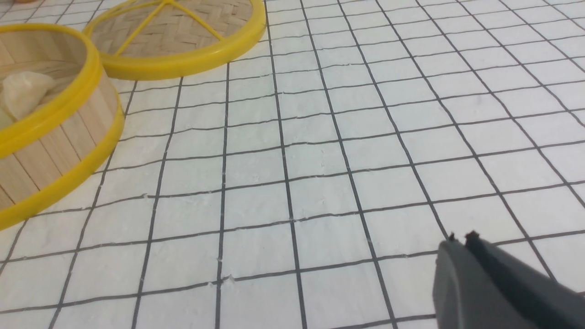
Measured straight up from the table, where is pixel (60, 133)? 4.5 cm.
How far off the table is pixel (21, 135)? 5.9 cm.
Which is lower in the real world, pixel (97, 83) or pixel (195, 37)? Pixel (195, 37).
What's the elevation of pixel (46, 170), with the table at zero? 2.6 cm.
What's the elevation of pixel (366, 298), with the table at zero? 0.0 cm.
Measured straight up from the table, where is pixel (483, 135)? 0.0 cm.
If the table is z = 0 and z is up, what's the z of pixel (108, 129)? 1.6 cm.
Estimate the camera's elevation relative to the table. 21.7 cm.
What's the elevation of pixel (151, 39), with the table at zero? 2.5 cm.
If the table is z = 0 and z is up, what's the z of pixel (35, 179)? 2.5 cm.
